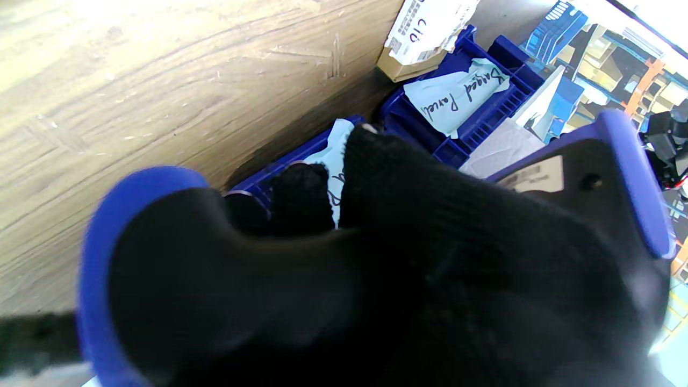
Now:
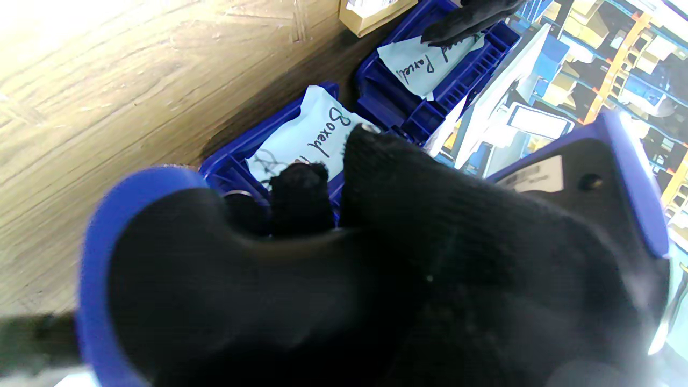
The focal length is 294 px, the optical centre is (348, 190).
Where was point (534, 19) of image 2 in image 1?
[548, 60]
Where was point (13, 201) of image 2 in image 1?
[43, 226]
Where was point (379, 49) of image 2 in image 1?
[405, 86]
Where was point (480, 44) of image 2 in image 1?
[505, 86]
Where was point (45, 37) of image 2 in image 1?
[102, 70]
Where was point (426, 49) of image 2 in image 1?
[450, 87]
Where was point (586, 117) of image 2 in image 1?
hidden
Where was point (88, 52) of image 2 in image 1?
[140, 85]
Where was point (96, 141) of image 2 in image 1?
[132, 168]
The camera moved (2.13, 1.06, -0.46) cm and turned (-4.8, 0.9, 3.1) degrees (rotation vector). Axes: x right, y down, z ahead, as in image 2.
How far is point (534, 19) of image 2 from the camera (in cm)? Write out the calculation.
In image 1: (548, 60)
Lens distortion: small
With the camera's turn undone = (548, 60) rotated by (4.8, -0.9, -3.1) degrees = (542, 20)
Shift in x = 542 − 534 = 8 px, too small to triangulate
Estimated depth ≈ 92.8 cm
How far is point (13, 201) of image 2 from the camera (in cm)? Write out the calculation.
In image 1: (43, 226)
Lens distortion: too large to triangulate
Estimated depth ≈ 17.9 cm
